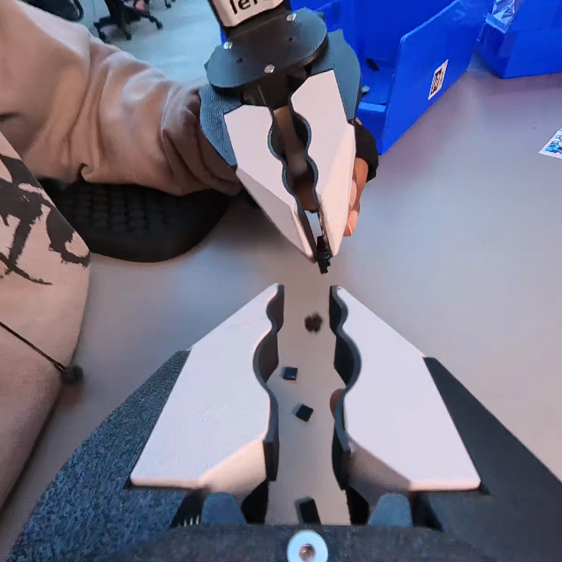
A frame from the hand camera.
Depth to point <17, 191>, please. 258 mm
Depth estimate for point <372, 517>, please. 51 mm
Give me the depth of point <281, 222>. 163 mm
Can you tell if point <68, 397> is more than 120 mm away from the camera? yes
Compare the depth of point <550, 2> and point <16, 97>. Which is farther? point <550, 2>
